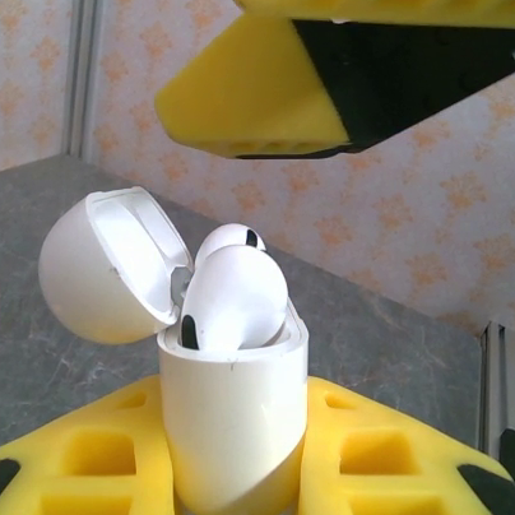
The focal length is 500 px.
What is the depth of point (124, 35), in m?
0.798
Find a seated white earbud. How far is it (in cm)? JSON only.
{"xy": [233, 309], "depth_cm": 6.5}
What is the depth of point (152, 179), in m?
0.862
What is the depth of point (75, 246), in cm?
6.0
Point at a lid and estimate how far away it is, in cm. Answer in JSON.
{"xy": [115, 255], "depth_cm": 6.0}
